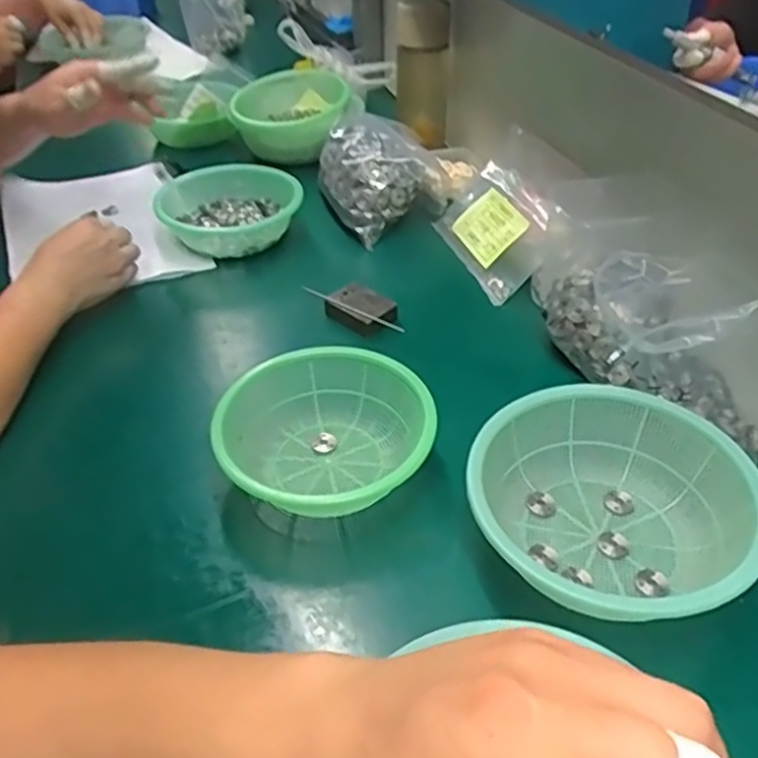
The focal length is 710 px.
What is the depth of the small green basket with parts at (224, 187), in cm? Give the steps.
Edge pixels: (153, 203), (301, 203)
Physical span: about 17.5 cm
Apparent span = 301 - 153 = 148 px
Depth = focal length * physical span / apparent span = 710 * 17.5 / 148 = 84.0 cm
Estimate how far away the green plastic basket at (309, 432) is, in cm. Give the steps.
Edge pixels: (210, 430), (437, 430)
Physical span: about 17.6 cm
Apparent span = 437 - 210 = 227 px
Depth = focal length * physical span / apparent span = 710 * 17.6 / 227 = 55.0 cm
